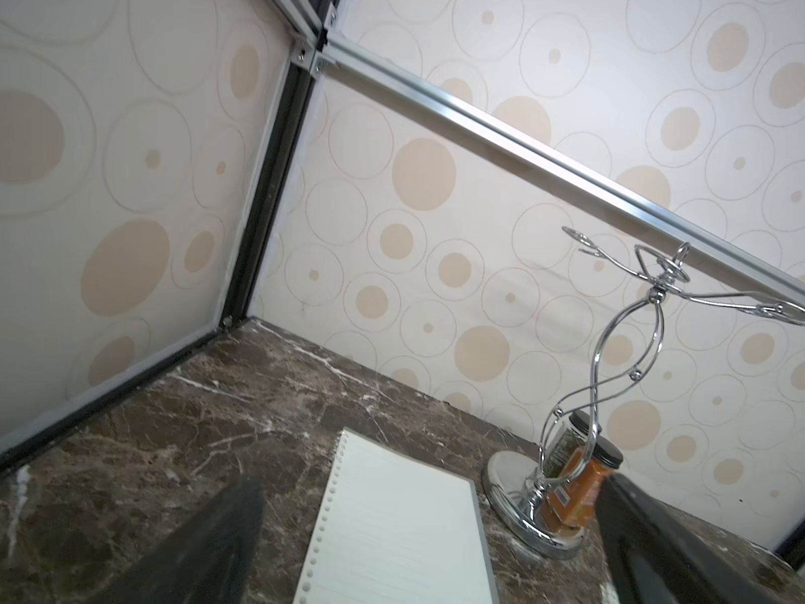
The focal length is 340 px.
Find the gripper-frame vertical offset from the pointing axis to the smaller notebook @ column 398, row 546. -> Move the gripper 0.254 m down.
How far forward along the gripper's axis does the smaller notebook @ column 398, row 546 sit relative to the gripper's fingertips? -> Approximately 0.128 m.
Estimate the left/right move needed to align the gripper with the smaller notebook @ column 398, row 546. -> About 0.027 m left.
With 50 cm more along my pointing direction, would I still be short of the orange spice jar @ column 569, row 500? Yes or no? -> no
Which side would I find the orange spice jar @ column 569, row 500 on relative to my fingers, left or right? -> Should be right.
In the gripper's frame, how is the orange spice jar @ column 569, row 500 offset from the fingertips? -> You'd move 0.181 m right, 0.314 m down and 0.212 m forward.
